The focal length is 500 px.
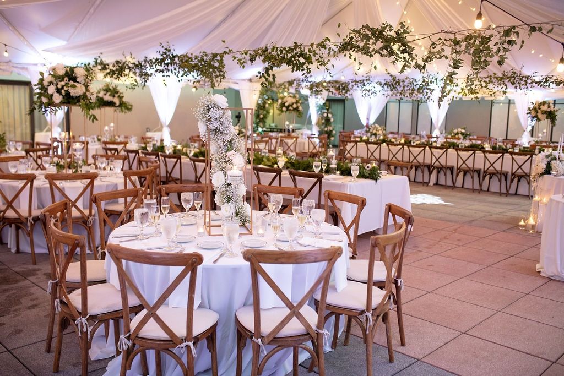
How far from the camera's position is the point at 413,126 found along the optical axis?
22.5 m

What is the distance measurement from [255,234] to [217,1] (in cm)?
519

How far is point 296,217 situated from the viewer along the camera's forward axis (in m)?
3.38

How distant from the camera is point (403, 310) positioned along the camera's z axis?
4.03 metres

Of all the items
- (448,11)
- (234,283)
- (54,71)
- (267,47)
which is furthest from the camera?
(448,11)

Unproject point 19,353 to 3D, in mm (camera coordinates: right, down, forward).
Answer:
(-1676, 1053, 3201)

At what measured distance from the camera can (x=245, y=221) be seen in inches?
139

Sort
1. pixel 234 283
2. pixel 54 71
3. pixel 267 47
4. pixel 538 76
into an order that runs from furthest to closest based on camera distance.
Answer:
pixel 538 76 > pixel 267 47 > pixel 54 71 > pixel 234 283

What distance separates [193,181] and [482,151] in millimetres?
6193

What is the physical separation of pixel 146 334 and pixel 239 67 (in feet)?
37.2

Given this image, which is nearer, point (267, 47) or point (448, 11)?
point (267, 47)

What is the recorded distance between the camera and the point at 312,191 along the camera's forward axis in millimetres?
6301

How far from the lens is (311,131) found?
18.7 meters

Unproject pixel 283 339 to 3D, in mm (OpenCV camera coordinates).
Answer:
(7, 767, 2533)

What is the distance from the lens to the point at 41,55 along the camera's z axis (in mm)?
10164

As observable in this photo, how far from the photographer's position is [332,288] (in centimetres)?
309

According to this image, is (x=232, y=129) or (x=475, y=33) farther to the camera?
(x=475, y=33)

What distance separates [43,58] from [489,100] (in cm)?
1609

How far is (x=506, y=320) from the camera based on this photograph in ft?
12.7

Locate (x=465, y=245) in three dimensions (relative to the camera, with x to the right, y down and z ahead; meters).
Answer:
(2.23, 0.70, 6.09)

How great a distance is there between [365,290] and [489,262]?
2849 millimetres

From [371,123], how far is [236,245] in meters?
15.9

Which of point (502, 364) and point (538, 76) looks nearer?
point (502, 364)
